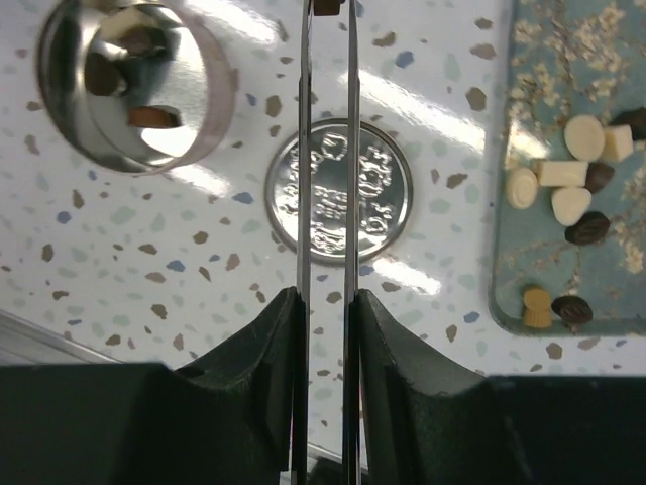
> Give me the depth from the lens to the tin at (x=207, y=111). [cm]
29.5 centimeters
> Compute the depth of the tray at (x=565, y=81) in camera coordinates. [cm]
32.5 centimeters
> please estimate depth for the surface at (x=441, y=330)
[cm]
40.8 centimeters
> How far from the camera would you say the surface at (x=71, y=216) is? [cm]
39.4 centimeters
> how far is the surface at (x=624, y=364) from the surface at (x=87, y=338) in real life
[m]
0.576 meters
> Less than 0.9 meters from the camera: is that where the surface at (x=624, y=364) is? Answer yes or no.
yes
